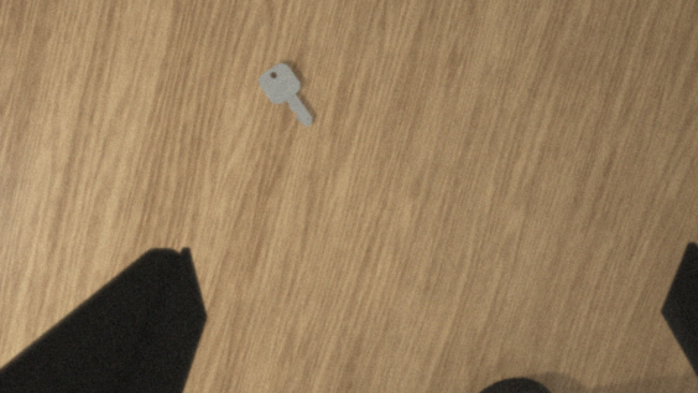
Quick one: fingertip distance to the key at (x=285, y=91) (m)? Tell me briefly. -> Distance from the fingertips to the key at (x=285, y=91): 0.249 m.
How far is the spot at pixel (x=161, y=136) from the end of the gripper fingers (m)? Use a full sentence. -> The distance from the fingertips to the spot at pixel (x=161, y=136) is 0.265 m.
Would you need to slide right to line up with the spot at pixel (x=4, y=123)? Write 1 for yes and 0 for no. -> 0
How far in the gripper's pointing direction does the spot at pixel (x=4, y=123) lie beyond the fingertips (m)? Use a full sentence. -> Only counting the approach direction, the spot at pixel (x=4, y=123) is forward of the fingertip plane by 0.192 m.
